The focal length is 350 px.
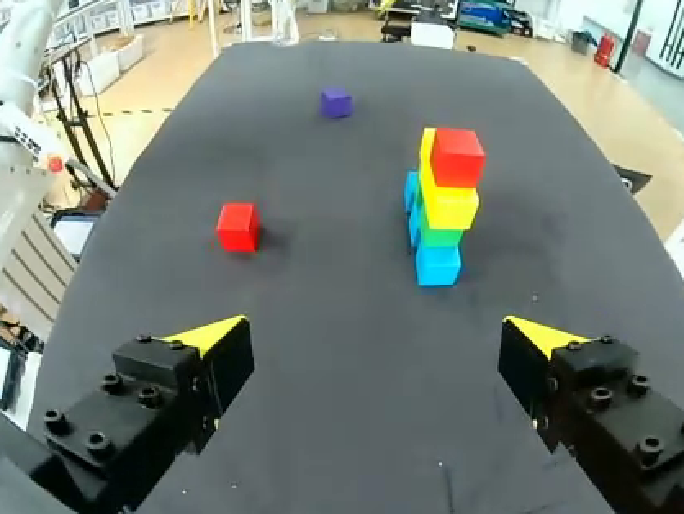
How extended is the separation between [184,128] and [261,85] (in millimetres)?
153

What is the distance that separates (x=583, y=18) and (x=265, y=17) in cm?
421.6

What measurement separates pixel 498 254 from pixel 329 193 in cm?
17.8

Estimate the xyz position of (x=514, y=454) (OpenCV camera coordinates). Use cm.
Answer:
(11.3, 14.7, 19.5)

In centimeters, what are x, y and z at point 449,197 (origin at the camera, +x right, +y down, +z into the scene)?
(7.3, -4.0, 22.5)

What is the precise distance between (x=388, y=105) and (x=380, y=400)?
0.400 meters

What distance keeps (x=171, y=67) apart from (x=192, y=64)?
0.202m

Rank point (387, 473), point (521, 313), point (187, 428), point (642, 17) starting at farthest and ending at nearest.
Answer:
1. point (642, 17)
2. point (521, 313)
3. point (387, 473)
4. point (187, 428)

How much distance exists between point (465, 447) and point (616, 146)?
2.572 m

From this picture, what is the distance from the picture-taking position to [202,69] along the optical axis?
2.206 m

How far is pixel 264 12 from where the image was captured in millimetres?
3045

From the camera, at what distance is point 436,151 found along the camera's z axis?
0.737 ft

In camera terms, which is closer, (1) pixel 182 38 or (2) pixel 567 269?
(2) pixel 567 269

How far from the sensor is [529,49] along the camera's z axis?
9.413 feet

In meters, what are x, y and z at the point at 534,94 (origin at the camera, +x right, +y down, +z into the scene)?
(0.360, -0.301, 0.527)

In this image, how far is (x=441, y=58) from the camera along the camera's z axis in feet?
1.970

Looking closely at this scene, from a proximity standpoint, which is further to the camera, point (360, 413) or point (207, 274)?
point (207, 274)

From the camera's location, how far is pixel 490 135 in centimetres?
42.7

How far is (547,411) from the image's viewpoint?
6.9 cm

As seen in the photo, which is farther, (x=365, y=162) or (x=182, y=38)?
(x=182, y=38)

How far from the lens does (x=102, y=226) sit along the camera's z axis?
0.316 metres

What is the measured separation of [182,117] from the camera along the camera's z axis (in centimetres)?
44.7

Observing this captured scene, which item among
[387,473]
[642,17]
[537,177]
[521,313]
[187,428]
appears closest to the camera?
[187,428]
